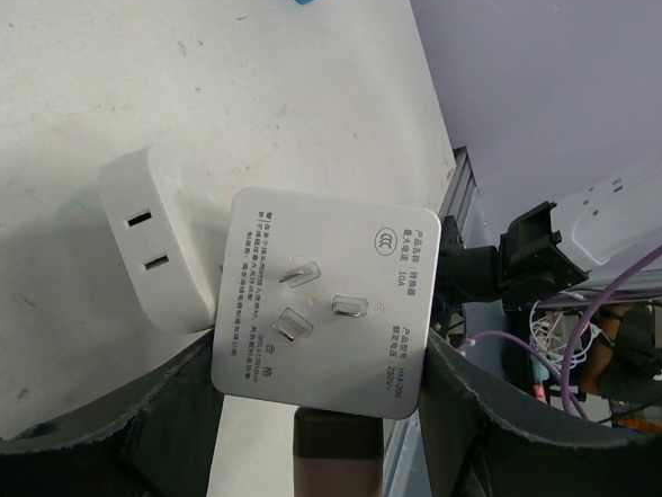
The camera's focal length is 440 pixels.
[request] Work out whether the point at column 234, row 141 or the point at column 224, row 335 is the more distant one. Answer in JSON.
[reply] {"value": "point at column 234, row 141"}
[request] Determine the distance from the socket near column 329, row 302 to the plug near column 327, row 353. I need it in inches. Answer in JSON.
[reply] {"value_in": 0.5}
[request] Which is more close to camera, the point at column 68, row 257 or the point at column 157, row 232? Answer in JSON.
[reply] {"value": "point at column 157, row 232"}
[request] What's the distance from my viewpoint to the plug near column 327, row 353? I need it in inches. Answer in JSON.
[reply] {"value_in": 4.7}
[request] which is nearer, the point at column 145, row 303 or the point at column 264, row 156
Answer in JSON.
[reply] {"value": "point at column 145, row 303"}
